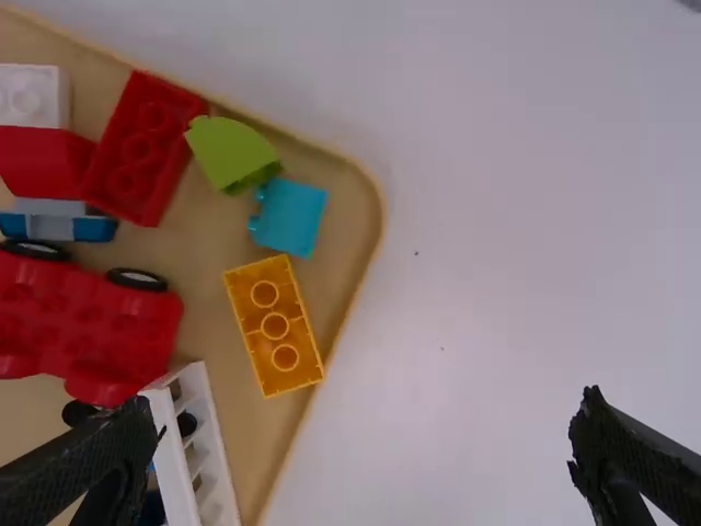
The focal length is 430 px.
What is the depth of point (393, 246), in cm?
23.0
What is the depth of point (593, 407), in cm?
8.8
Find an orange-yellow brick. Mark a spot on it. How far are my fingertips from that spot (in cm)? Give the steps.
Where the fingertips would meet: pixel (362, 422), depth ≈ 9.5 cm
Orange-yellow brick: pixel (292, 327), depth ≈ 20.9 cm
Forward = object depth - fingertip depth = 20.9 - 9.5 = 11.4 cm
Right of the fingertips ≈ -3.3 cm
Down from the fingertips ≈ -0.5 cm
Distance = sqrt(forward^2 + right^2 + down^2) = sqrt(11.4^2 + (-3.3)^2 + (-0.5)^2) = 11.9 cm
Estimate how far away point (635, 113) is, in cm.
23.4
